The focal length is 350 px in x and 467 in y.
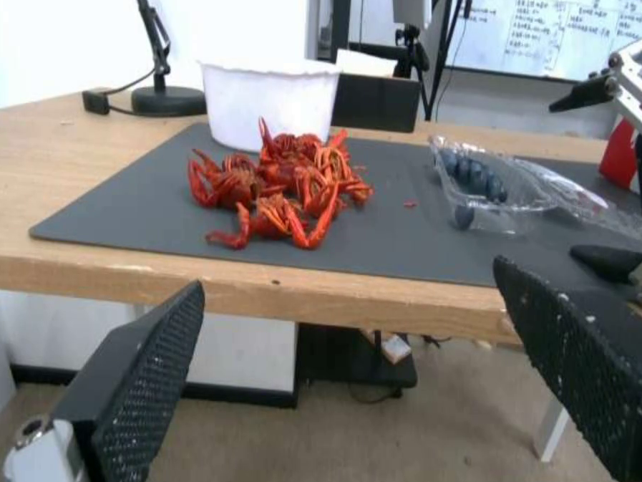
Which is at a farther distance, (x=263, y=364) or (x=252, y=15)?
(x=263, y=364)

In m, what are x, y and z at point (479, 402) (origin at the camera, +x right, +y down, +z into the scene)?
(0.575, 0.441, 1.255)

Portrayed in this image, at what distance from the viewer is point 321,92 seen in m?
0.50

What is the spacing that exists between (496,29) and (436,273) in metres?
2.54

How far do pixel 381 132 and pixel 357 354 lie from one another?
0.74 m

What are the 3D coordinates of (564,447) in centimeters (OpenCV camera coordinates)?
(80.3, 51.2, 113.5)

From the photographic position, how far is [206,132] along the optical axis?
59.5 cm

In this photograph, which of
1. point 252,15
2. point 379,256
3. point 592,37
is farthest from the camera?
point 592,37

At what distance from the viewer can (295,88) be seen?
470mm

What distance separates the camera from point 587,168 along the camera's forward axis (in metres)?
0.60

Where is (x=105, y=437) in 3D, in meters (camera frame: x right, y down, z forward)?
(-0.042, 0.029, 0.066)

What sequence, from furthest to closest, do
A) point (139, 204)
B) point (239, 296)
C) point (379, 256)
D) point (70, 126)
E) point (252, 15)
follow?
point (252, 15)
point (70, 126)
point (139, 204)
point (379, 256)
point (239, 296)

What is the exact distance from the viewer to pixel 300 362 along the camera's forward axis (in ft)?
4.03

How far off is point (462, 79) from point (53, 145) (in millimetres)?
2811

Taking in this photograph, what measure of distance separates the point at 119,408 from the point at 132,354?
0.01 meters

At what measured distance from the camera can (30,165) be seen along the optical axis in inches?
16.06

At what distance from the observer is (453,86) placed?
273.4 centimetres

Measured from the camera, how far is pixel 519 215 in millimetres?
352

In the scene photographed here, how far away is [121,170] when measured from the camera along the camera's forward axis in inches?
16.13

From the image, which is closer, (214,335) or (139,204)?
(139,204)

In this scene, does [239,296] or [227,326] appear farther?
[227,326]

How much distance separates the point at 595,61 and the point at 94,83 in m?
2.92

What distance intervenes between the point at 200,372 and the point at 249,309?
39.55 inches
